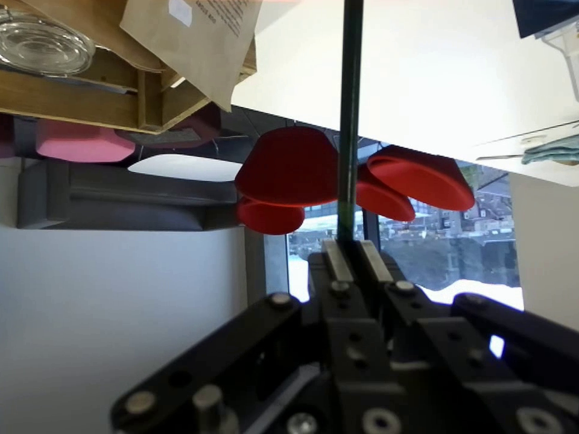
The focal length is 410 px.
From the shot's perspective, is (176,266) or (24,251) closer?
(24,251)

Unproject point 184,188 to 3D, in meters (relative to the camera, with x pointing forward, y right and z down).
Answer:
(3.979, -1.031, -0.273)

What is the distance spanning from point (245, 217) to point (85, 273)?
1653 millimetres

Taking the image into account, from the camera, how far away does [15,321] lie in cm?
349.3

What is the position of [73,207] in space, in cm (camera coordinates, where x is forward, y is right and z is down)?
(353.2, -189.7, -8.2)

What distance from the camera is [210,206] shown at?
464.5 cm

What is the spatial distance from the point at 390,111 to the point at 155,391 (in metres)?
0.916

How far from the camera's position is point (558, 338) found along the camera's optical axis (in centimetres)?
10.5

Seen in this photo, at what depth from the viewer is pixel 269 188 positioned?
217.0 cm

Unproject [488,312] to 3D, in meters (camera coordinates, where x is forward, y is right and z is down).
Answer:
(0.116, 0.054, 0.026)

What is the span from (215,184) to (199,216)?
580mm

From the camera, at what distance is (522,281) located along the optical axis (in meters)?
3.239

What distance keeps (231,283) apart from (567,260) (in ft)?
11.163

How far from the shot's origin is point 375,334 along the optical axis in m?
0.098

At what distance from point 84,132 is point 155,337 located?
2.873 meters

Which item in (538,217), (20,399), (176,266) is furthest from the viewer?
(176,266)

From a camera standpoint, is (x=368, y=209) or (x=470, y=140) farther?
(x=368, y=209)

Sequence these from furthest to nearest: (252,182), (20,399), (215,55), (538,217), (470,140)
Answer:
(20,399) > (538,217) > (252,182) > (470,140) > (215,55)

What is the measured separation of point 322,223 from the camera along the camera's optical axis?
530.1 centimetres

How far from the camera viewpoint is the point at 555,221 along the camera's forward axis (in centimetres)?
312.0

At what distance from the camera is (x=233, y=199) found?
4.415m

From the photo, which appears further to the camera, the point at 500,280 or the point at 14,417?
the point at 500,280

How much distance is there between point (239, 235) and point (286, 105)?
4.457 metres
